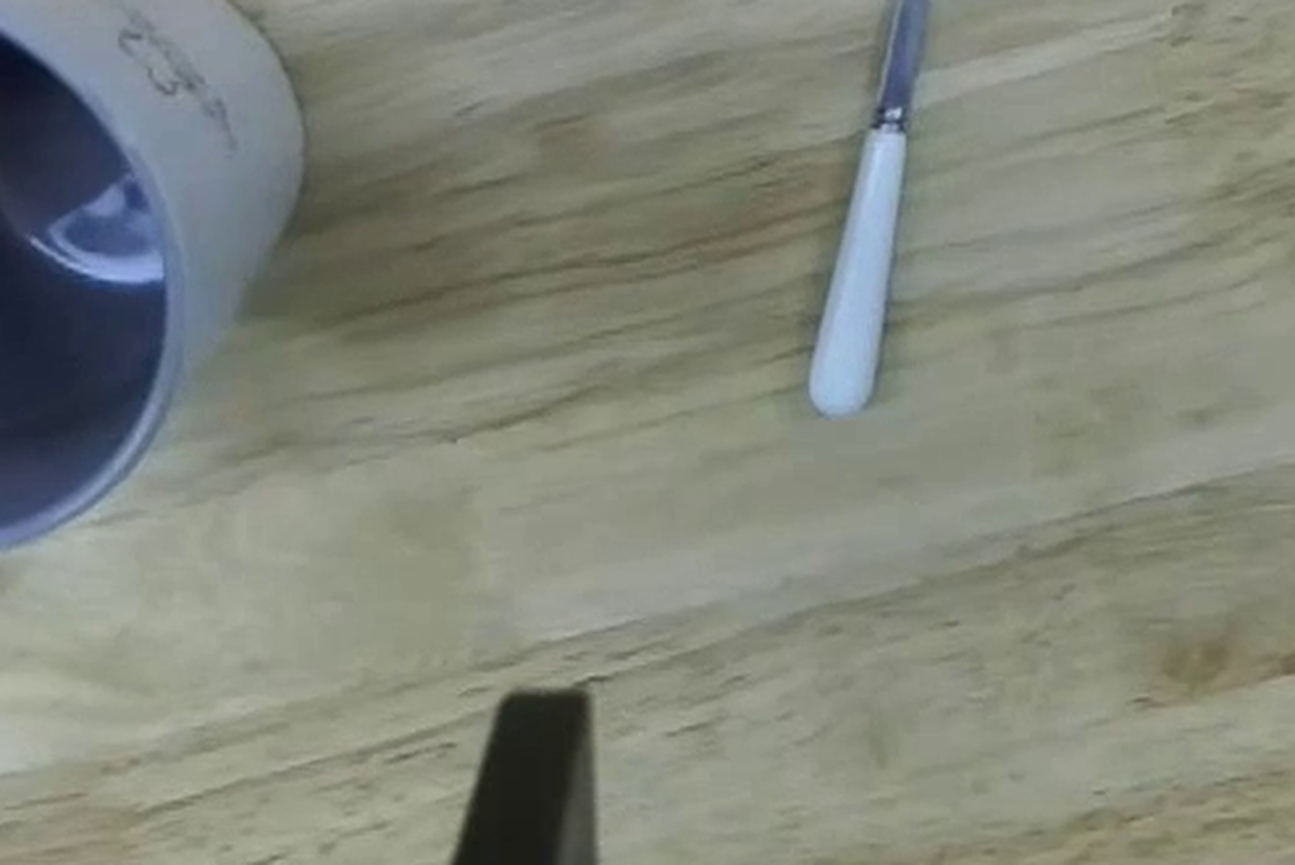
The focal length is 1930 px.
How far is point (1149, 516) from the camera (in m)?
0.423
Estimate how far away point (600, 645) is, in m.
0.432
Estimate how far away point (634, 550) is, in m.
0.424
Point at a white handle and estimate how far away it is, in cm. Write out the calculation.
Location: (862, 266)
Endpoints: (835, 413), (892, 129)
Size in the image = √((892 − 835)² + (413 − 129)²) = 290 px
Physical size ≈ 5.9 cm
Depth = focal length × physical size / size in the image = 1930 × 5.9 / 290 = 39.3 cm
